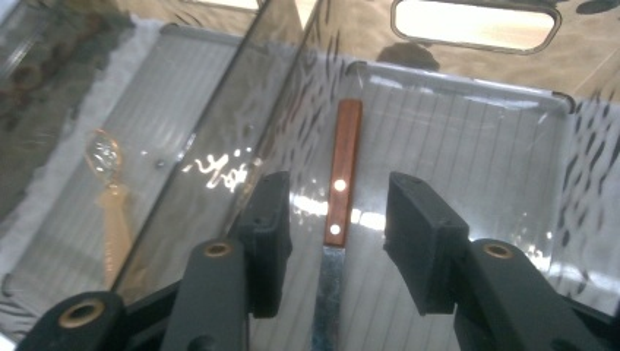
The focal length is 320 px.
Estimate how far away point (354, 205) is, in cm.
20.4
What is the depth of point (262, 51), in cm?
18.8
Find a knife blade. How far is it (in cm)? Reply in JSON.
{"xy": [326, 323], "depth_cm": 18.1}
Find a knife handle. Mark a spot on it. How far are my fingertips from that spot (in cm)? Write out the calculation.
Where the fingertips would meet: at (334, 194), depth ≈ 11.2 cm
Knife handle: at (350, 106), depth ≈ 21.5 cm
Forward = object depth - fingertip depth = 21.5 - 11.2 = 10.3 cm
Right of the fingertips ≈ 1.9 cm
Down from the fingertips ≈ -5.4 cm
Straight-line distance = sqrt(forward^2 + right^2 + down^2) = sqrt(10.3^2 + 1.9^2 + (-5.4)^2) = 11.8 cm
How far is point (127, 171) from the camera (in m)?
0.246
